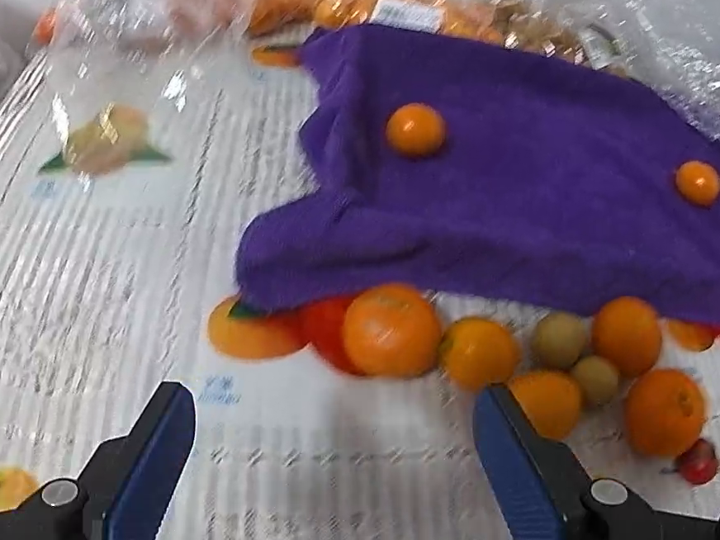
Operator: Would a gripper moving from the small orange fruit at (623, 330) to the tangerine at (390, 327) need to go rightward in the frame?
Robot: no
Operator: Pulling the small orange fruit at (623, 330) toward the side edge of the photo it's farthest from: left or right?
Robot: left
